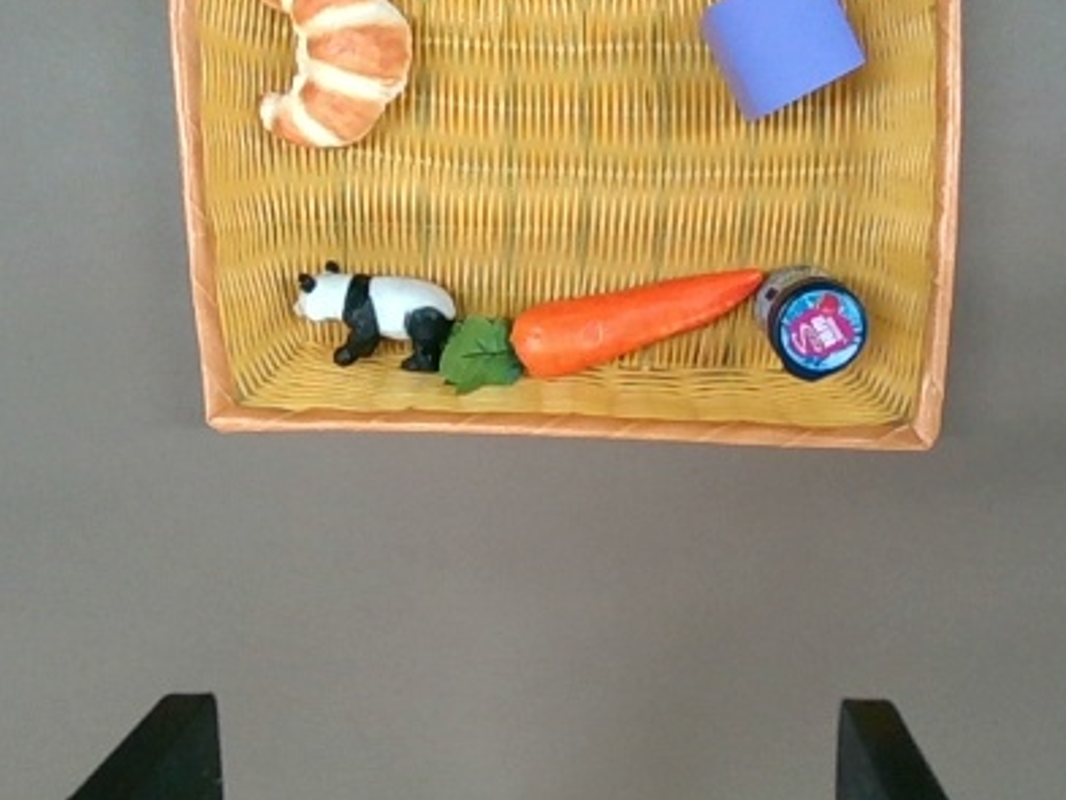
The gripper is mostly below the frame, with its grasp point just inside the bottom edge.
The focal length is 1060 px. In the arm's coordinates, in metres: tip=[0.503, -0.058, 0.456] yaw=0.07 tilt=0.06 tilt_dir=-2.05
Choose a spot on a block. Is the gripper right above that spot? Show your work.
Block: at (782, 39)
Going straight down, the gripper lands at: (602, 365)
Gap right in the image ≈ 0.094 m
Gap up in the image ≈ 0.168 m
Image right, in the arm's axes = (cos(yaw), sin(yaw)) = (cos(0.07), sin(0.07)) = (0.998, 0.070)
Image up, in the arm's axes = (-sin(yaw), cos(yaw)) = (-0.070, 0.998)
Move = gap right × image right + gap up × image up = 0.094 × (0.998, 0.070) + 0.168 × (-0.070, 0.998) = (0.082, 0.174) m
Goal = tip + move = (0.503, -0.058) + (0.082, 0.174) = (0.585, 0.116) m
Length of the move = √(0.082² + 0.174²) = 0.192 m
Lined up (within 0.02 m)? 0.192 ≥ 0.02, so no
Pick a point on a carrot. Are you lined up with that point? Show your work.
Carrot: at (565, 337)
Going straight down, the gripper lands at: (602, 365)
Gap right in the image ≈ -0.020 m
Gap up in the image ≈ 0.016 m
Image right, in the arm's axes = (cos(yaw), sin(yaw)) = (cos(0.07), sin(0.07)) = (0.998, 0.070)
Image up, in the arm's axes = (-sin(yaw), cos(yaw)) = (-0.070, 0.998)
Move = gap right × image right + gap up × image up = -0.020 × (0.998, 0.070) + 0.016 × (-0.070, 0.998) = (-0.021, 0.015) m
Goal = tip + move = (0.503, -0.058) + (-0.021, 0.015) = (0.482, -0.043) m
Length of the move = √((-0.021)² + 0.015²) = 0.026 m
Lined up (within 0.02 m)? 0.026 ≥ 0.02, so no
